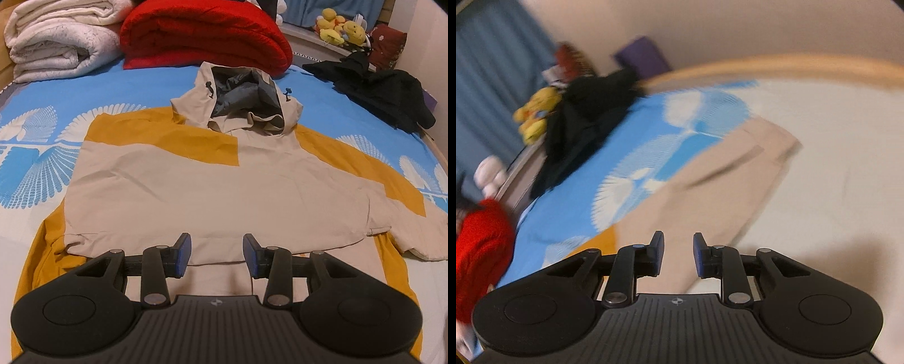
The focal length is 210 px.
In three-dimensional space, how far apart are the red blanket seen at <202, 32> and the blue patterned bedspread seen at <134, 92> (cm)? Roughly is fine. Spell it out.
Twenty-seven centimetres.
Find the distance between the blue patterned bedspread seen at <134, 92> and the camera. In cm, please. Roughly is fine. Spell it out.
Forty-eight centimetres.
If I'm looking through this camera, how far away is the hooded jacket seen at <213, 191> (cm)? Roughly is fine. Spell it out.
Twenty-nine centimetres.
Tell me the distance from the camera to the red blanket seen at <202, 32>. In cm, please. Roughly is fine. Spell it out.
Fifty-one centimetres.
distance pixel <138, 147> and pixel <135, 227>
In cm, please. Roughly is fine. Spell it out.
Thirteen centimetres.
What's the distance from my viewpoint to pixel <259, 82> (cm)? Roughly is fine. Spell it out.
Thirty-seven centimetres.
